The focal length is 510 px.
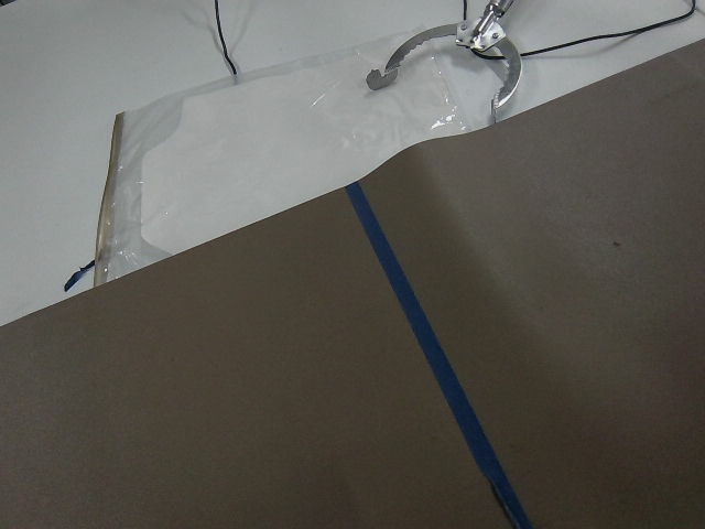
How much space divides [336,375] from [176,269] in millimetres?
137

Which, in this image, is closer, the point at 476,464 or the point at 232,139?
the point at 476,464

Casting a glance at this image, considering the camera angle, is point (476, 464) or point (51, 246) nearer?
point (476, 464)

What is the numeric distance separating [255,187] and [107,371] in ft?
0.79

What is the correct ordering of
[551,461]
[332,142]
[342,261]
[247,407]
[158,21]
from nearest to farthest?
[551,461] → [247,407] → [342,261] → [332,142] → [158,21]

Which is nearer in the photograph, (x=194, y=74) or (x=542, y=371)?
(x=542, y=371)

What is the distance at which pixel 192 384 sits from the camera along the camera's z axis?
29.9cm

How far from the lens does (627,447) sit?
0.786 ft

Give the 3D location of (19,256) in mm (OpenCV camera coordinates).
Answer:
(-340, -12, 520)

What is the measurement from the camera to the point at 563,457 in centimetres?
24.3

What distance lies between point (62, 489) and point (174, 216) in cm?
27.8

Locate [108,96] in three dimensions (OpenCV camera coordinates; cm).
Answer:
(-29.8, -20.9, 62.4)

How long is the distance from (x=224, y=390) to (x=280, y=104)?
0.36 meters

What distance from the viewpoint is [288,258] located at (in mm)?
330

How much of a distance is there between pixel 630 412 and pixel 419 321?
0.371 feet

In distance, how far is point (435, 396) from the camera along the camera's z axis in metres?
0.27

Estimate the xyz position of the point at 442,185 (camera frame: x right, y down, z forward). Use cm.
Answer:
(5.8, -5.3, 33.2)

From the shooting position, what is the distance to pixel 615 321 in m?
0.27

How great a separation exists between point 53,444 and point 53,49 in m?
0.62

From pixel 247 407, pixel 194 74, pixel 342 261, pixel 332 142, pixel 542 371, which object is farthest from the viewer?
pixel 194 74

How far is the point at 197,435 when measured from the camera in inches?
11.15

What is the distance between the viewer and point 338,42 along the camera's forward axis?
23.51 inches

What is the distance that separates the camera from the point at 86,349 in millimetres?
325
